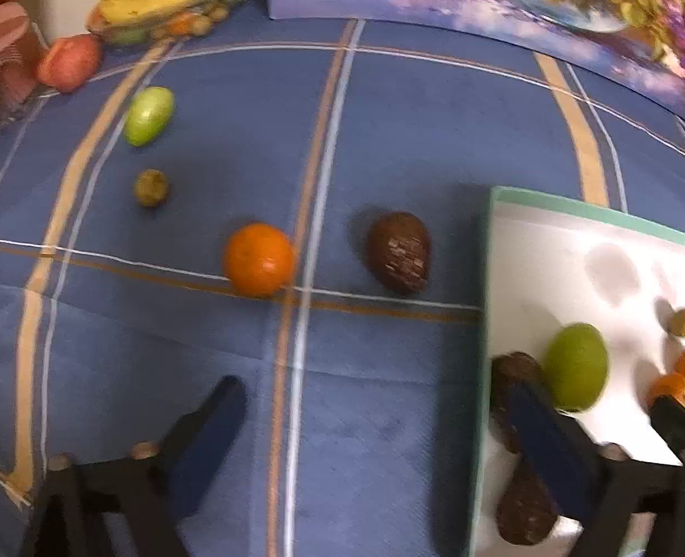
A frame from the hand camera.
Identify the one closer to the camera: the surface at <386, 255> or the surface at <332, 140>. surface at <386, 255>
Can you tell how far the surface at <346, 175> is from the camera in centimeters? 20.9
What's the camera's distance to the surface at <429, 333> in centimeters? 17.8
